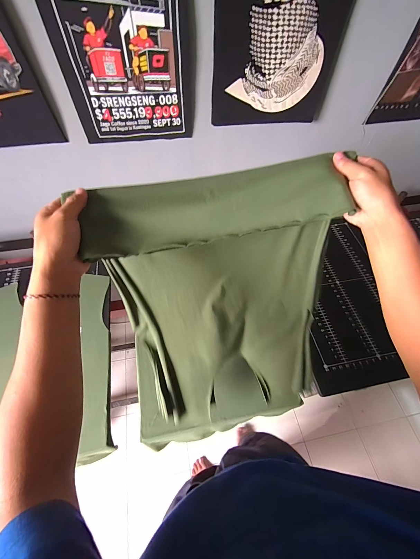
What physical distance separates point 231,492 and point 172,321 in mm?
303

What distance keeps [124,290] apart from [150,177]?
55.7cm

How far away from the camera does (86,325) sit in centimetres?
70.3

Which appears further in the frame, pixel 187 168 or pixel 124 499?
pixel 124 499

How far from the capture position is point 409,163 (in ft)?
3.839

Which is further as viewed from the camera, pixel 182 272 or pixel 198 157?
pixel 198 157

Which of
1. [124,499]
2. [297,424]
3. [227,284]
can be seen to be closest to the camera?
[227,284]

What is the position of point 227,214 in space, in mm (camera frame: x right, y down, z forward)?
(26, -97, 365)

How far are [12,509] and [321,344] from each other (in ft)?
2.362

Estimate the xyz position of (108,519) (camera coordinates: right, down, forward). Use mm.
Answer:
(-485, 1146, 1168)

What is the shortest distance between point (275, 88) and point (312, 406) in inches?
61.58

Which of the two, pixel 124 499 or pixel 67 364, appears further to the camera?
pixel 124 499

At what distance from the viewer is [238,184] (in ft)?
1.225

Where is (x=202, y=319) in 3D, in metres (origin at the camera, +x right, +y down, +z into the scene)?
(-0.016, 0.087, 0.528)

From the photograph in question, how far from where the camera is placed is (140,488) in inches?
49.03

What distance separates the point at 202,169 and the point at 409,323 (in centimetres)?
76.9

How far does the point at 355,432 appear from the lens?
138.2 cm

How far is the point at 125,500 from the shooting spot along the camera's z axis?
1213 millimetres

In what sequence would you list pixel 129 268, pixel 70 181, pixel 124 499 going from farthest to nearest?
1. pixel 124 499
2. pixel 70 181
3. pixel 129 268

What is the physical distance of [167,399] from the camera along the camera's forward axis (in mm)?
526

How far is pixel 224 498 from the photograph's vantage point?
373mm

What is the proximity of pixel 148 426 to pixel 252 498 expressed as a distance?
0.320m

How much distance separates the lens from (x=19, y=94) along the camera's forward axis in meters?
0.606
